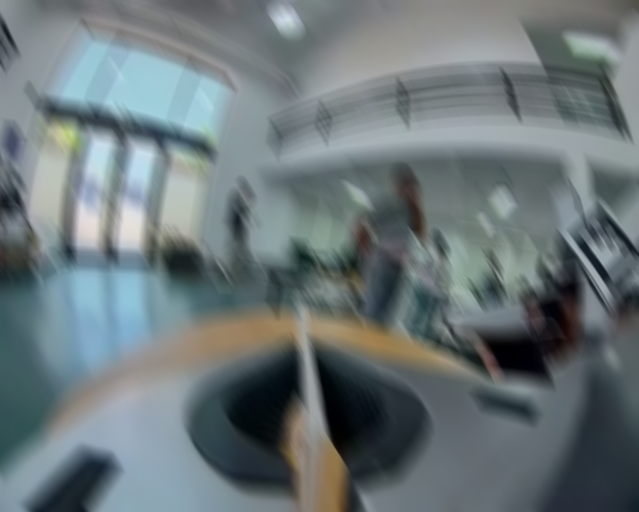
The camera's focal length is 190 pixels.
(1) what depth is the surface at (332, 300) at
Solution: 12.3ft
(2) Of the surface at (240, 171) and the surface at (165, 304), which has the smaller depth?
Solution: The surface at (165, 304)
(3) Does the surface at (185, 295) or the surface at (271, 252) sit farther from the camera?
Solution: The surface at (271, 252)
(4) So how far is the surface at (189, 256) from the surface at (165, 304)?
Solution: 4.5ft
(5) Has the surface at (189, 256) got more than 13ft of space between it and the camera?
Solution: No
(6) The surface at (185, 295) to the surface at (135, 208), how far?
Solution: 6.3ft
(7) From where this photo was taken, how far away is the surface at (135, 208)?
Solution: 7.9ft
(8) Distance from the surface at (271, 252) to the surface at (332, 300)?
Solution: 6.3ft
